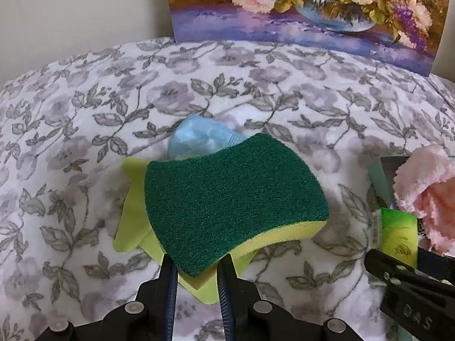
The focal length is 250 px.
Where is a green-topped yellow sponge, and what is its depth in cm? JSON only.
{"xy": [230, 199], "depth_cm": 12.3}
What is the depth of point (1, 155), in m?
0.34
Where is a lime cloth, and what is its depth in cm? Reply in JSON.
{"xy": [132, 212], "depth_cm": 25.4}
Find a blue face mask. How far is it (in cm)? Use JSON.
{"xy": [196, 137], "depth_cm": 25.9}
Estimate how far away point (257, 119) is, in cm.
29.7
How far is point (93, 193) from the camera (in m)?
0.28
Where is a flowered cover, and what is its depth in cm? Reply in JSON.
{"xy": [74, 124], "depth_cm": 33.8}
